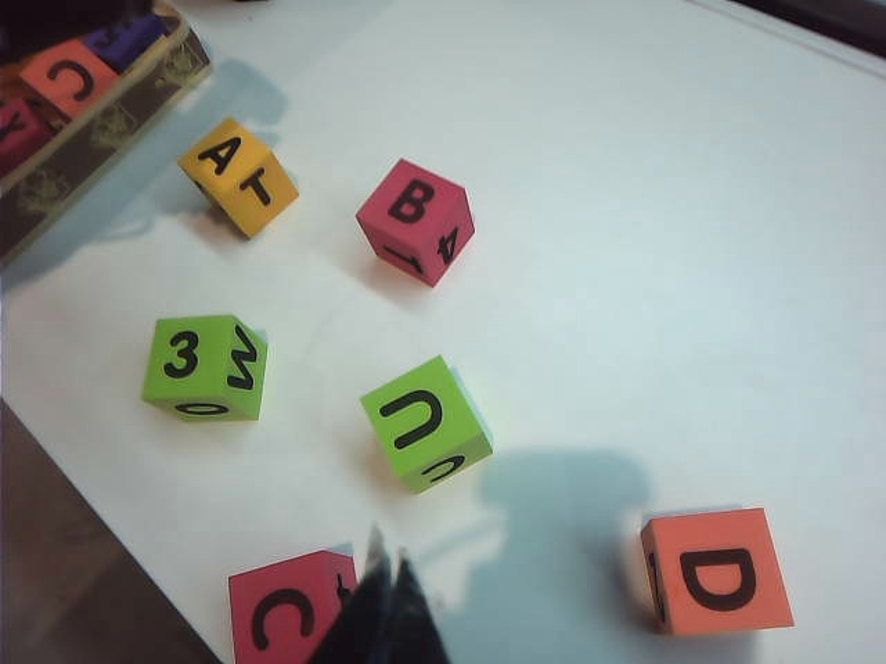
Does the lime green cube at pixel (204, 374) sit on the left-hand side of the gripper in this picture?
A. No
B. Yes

B

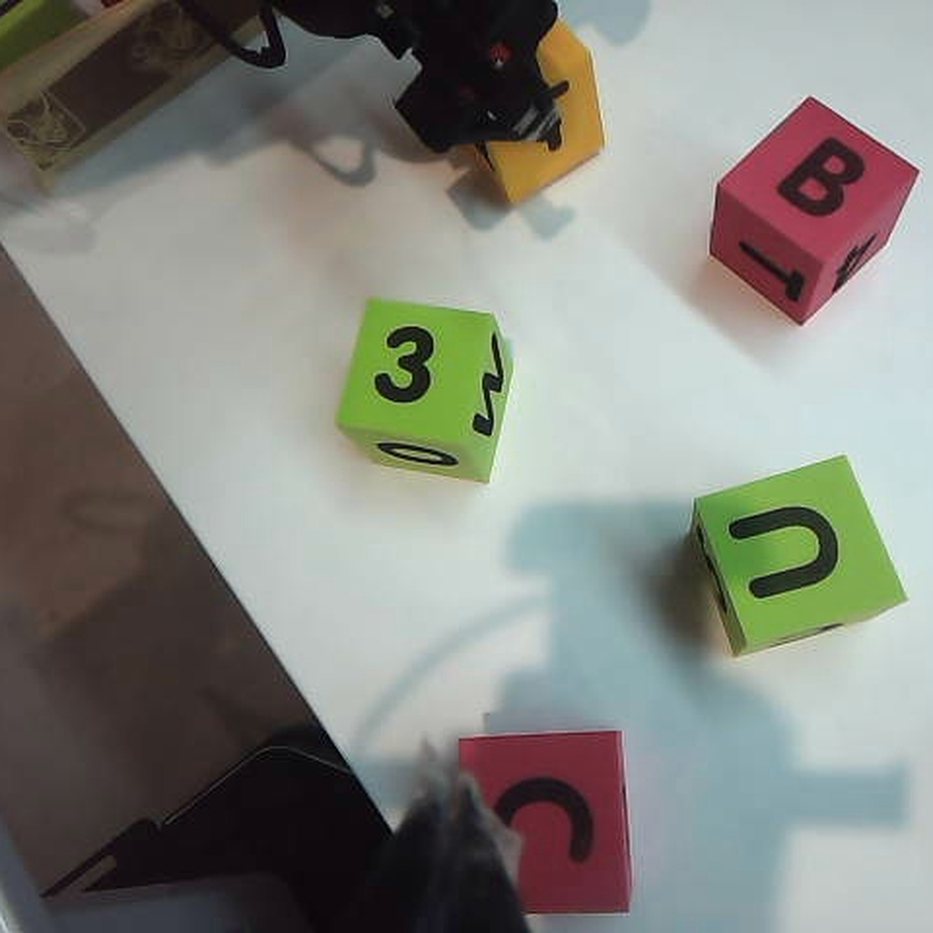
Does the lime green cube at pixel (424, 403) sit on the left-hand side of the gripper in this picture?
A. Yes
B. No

A

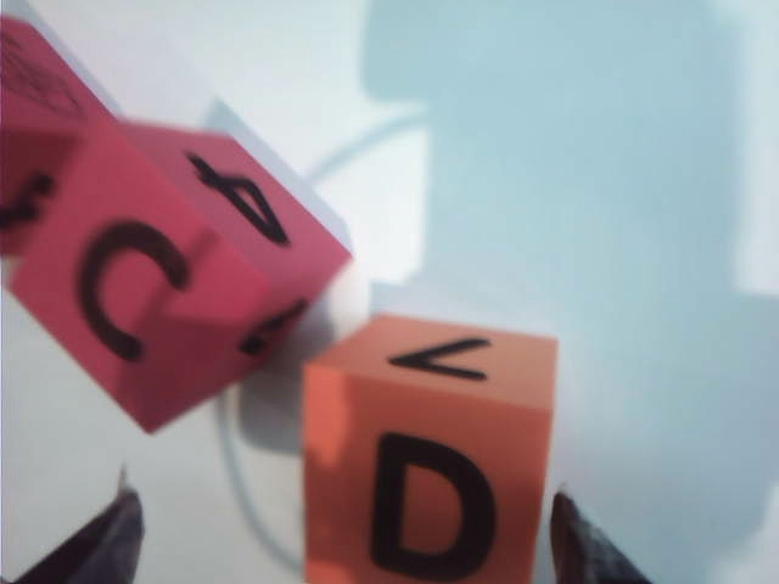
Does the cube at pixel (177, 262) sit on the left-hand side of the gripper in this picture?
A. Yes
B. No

A

